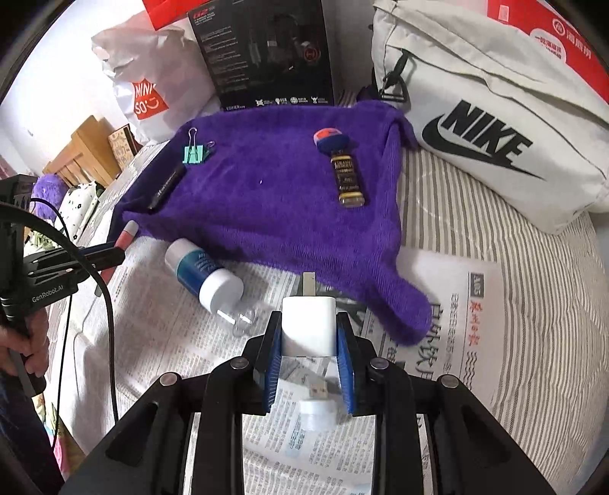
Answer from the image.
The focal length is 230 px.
Point column 297, row 151 and point column 395, row 280: which of them is farther from the lens? Answer in JSON. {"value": "point column 297, row 151"}
Could you figure out which of point column 356, row 446 and point column 336, row 100 is farther away? Answer in JSON. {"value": "point column 336, row 100"}
Verify: point column 364, row 370 has smaller depth from the camera than point column 391, row 260. Answer in JSON. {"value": true}
How much distance separates the camera from point column 385, row 158, in cm? Answer in JSON. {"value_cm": 20.2}
